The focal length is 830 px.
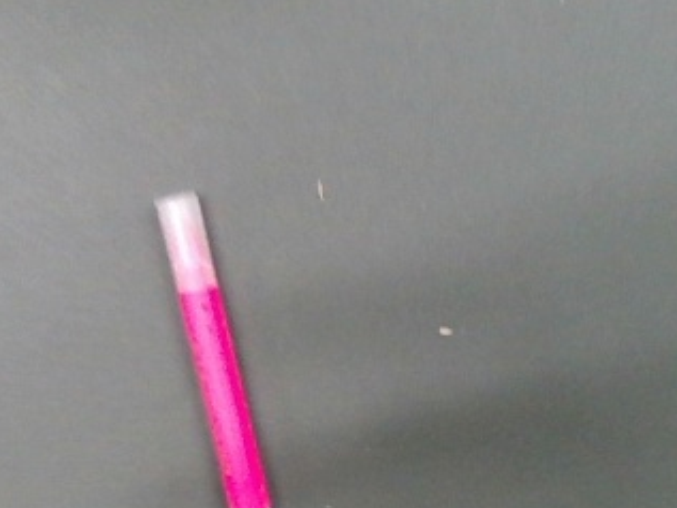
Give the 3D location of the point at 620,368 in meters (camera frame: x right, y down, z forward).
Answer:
(0.112, 0.047, 0.346)

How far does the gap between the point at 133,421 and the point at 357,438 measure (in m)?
0.09

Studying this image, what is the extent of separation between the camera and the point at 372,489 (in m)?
0.33

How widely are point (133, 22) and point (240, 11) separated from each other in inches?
1.54

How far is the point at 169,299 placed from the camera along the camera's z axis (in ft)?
1.03

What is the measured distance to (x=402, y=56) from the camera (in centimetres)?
32.5

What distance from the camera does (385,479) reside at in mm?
333

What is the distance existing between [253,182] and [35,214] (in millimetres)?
83

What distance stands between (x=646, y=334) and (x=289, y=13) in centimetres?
18.7

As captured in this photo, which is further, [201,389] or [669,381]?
[669,381]

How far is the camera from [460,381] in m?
0.34

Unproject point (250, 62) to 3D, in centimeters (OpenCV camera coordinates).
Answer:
(-3.3, -7.0, 31.5)

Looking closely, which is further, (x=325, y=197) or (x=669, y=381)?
(x=669, y=381)

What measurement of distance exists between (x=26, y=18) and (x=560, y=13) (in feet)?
0.65

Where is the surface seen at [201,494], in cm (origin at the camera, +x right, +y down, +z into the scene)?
(-5.5, 9.6, 32.1)

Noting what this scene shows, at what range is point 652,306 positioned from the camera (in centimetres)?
34.7

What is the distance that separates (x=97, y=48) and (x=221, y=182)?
0.218 ft

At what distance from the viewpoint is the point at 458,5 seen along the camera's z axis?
0.33 meters

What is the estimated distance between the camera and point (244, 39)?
1.032ft

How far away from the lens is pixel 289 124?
12.56 inches
